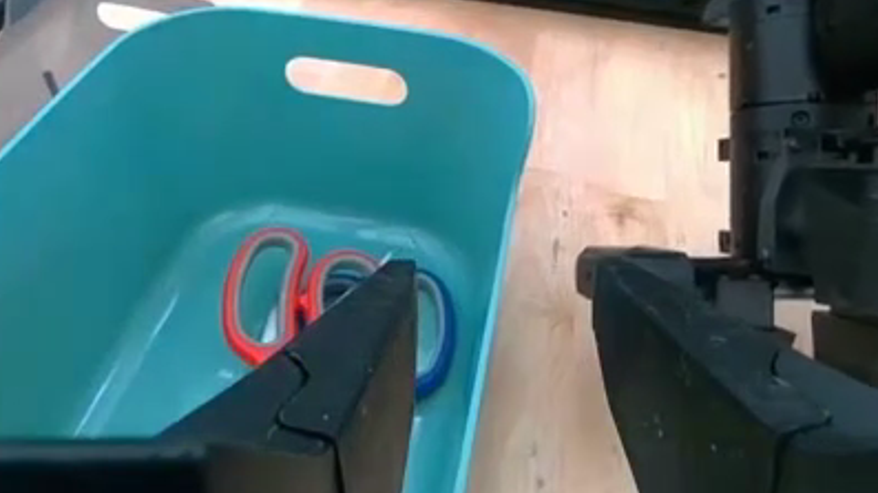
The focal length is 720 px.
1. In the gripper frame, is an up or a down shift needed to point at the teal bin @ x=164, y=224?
down
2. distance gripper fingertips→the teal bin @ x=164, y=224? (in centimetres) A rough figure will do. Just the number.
29
